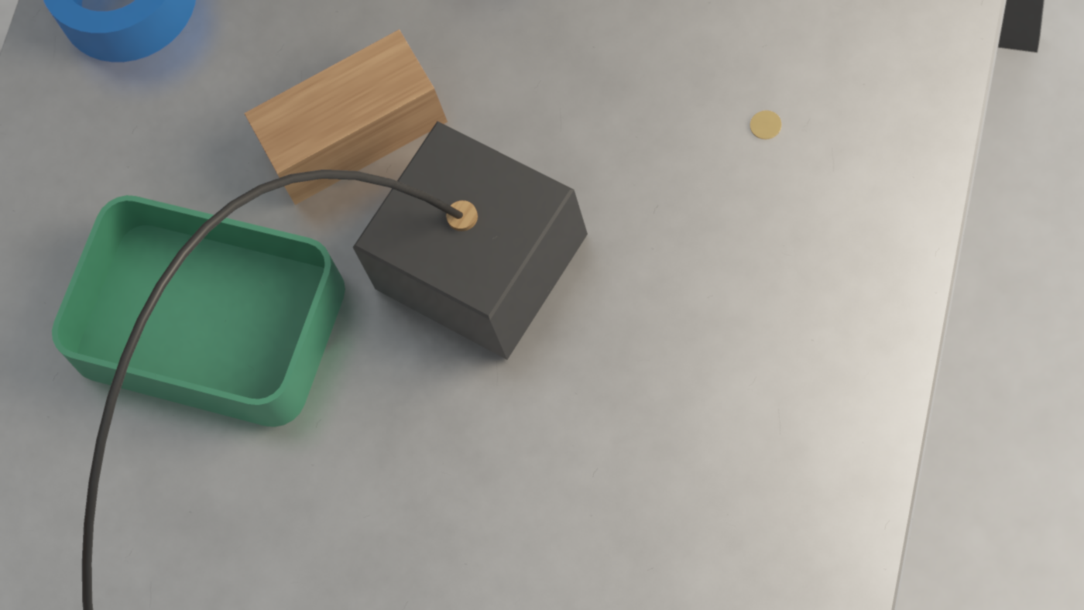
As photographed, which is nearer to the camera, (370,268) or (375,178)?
(375,178)

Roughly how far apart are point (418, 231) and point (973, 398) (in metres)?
0.927

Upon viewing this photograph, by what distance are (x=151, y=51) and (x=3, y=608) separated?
1.494 feet

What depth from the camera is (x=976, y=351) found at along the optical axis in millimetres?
2430

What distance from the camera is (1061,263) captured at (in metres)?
2.454

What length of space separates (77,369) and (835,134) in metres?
0.590

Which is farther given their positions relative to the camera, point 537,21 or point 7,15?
point 7,15

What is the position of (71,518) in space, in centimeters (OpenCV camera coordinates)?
(-34.4, 15.6, 171.1)

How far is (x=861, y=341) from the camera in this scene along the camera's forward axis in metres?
1.676

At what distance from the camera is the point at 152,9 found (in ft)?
5.940

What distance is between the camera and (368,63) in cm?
175.5

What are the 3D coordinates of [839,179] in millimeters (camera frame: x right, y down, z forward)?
(220, -93, 1727)

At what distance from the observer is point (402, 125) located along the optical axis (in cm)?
176.1

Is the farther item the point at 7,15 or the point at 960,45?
the point at 7,15

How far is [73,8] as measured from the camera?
5.975ft

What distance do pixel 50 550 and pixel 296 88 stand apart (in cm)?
38.7

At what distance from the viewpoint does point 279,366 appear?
173.0cm

